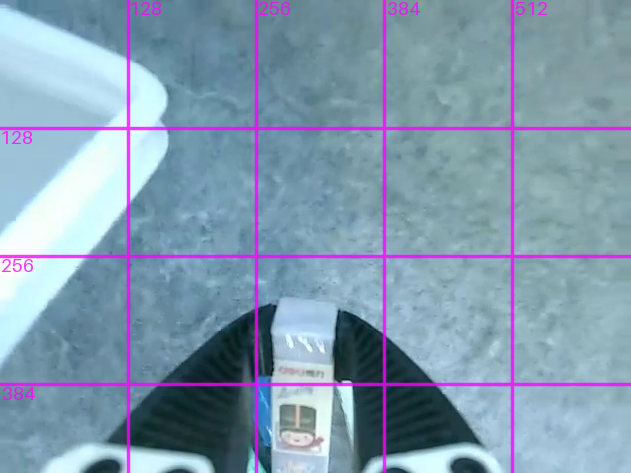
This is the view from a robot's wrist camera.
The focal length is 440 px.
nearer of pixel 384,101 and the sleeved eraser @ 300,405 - the sleeved eraser @ 300,405
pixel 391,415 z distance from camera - 8.8 centimeters
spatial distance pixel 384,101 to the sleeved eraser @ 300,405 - 11.2 centimeters
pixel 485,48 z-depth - 16.5 centimeters
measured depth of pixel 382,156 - 17.2 centimeters
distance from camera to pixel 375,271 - 18.0 centimeters
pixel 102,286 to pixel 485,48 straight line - 17.4 centimeters
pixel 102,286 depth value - 17.8 centimeters
